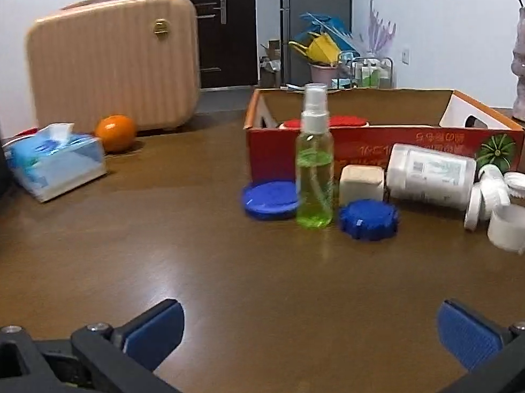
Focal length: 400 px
Input: If the image is turned a quarter turn counterclockwise, does the white cap @ x=511, y=227 end up higher or lower than the white bottle @ x=431, y=176?
Output: Higher
Input: Would the left-right distance between the white bottle @ x=431, y=176 and the white cap @ x=511, y=227 start shrinking if the white bottle @ x=431, y=176 rolled toward the left of the picture?
Output: No
